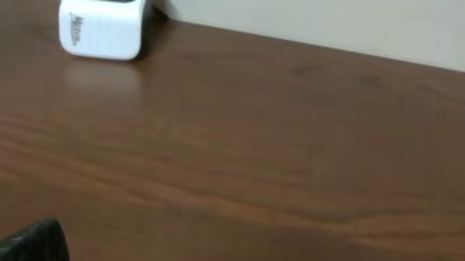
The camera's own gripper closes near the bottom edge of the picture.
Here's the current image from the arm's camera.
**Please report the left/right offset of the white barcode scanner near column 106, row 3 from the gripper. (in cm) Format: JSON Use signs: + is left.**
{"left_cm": 19}

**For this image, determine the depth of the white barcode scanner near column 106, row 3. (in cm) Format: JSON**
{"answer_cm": 46}

